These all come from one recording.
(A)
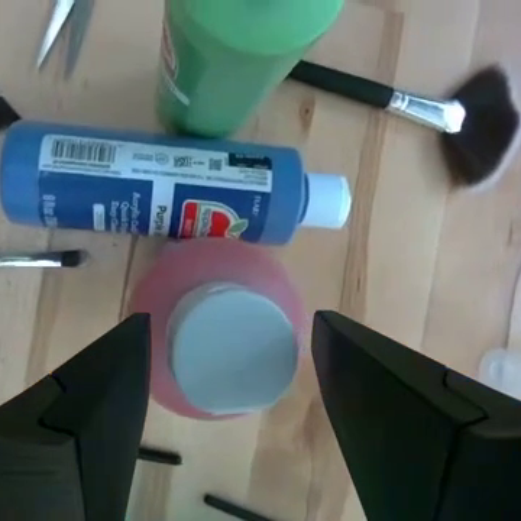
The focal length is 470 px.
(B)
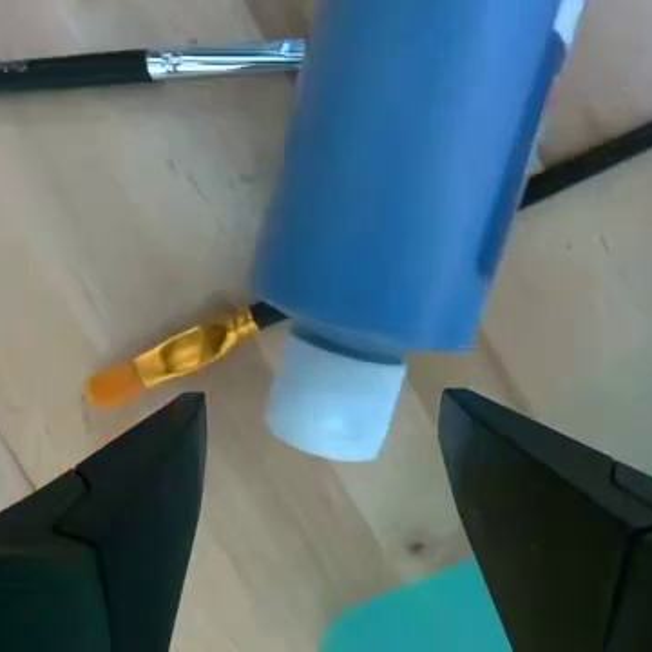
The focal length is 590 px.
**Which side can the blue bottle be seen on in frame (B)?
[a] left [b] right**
[b]

